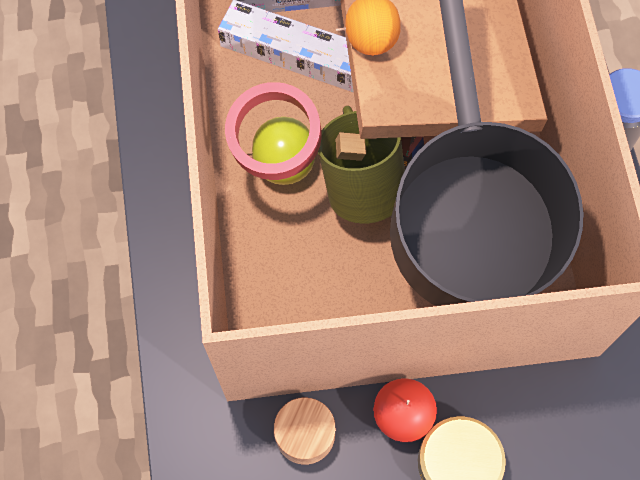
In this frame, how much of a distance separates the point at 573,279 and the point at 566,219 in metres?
0.168

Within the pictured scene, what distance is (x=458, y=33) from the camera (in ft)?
2.903

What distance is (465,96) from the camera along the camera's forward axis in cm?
88.4

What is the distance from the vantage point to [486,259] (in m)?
0.949

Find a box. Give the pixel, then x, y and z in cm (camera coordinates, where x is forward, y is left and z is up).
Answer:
(286, 44), at (112.8, 3.9, 23.0)

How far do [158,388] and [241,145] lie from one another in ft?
0.980

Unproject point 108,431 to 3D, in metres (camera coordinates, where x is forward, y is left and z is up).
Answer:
(1.685, 0.372, -0.337)

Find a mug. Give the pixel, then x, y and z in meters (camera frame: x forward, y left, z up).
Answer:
(361, 185), at (0.974, -0.042, 0.055)

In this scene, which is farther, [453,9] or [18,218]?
[18,218]

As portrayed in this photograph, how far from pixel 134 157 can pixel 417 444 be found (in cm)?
46.0

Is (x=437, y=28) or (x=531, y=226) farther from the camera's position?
(x=437, y=28)

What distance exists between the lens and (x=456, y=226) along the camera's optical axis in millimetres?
956

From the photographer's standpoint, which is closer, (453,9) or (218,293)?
(453,9)

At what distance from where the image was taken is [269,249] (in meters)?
1.071

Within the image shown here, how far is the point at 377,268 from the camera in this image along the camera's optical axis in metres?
1.062

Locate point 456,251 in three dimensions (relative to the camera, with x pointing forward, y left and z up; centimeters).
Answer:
(95.1, -13.5, -1.1)

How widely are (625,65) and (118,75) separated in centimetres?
119.7

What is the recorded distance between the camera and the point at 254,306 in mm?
1045

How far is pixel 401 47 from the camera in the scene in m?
1.003
